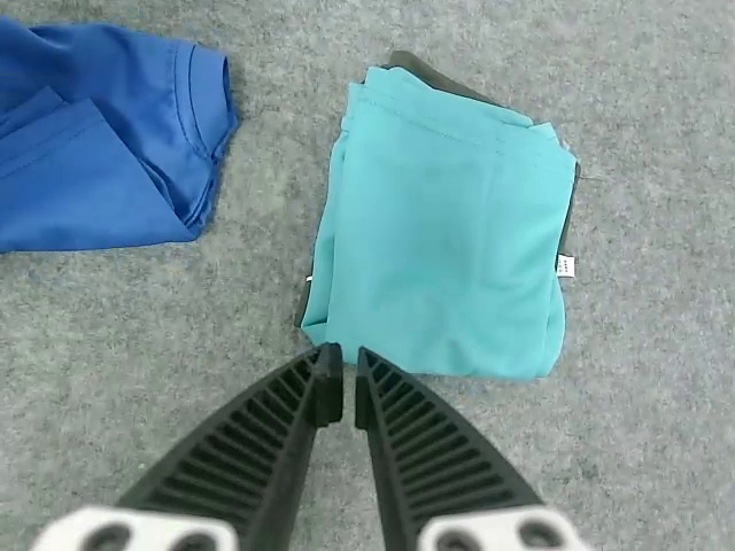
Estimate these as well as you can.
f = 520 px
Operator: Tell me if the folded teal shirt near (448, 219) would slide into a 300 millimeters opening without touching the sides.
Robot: Yep
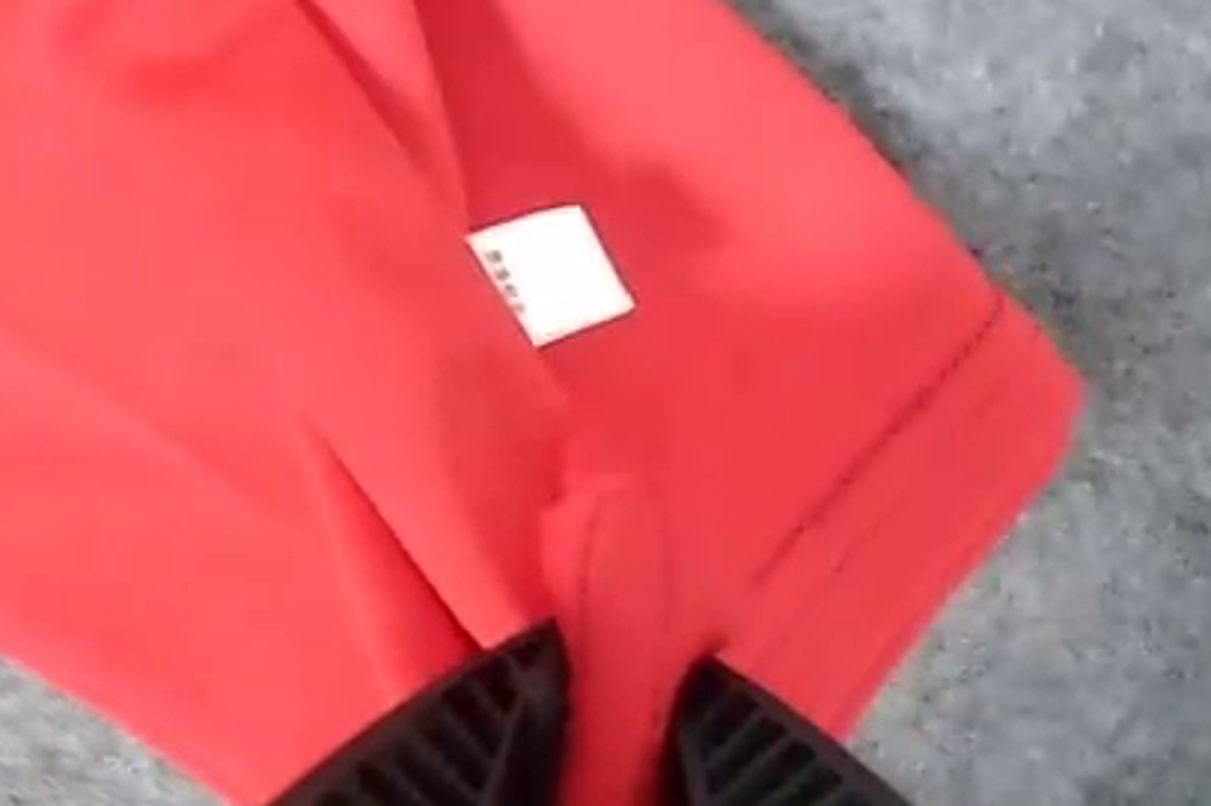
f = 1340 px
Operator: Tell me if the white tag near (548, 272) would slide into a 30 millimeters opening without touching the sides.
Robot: Yep
